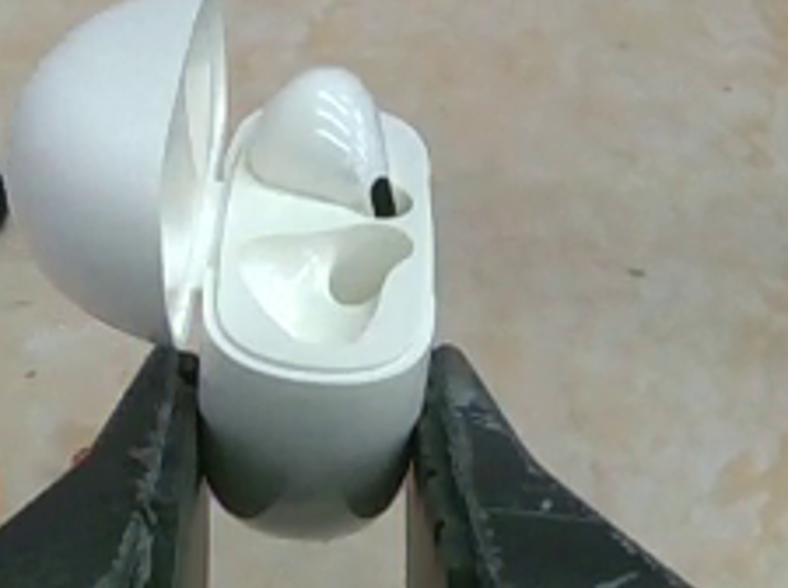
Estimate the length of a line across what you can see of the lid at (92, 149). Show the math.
Actual size: about 1.9 cm
Edges: (12, 138), (213, 167)
Size in pixels = sqrt((213 - 12)^2 + (167 - 138)^2) = 203 px
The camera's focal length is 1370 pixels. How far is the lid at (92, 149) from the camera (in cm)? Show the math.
Distance = focal length * actual size / size in pixels = 1370 * 1.9 / 203 = 12.8 cm
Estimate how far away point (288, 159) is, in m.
0.131
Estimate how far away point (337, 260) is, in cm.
12.4
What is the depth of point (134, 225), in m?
0.115
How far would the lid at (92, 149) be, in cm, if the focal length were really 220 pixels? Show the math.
Distance = focal length * actual size / size in pixels = 220 * 1.9 / 203 = 2.1 cm
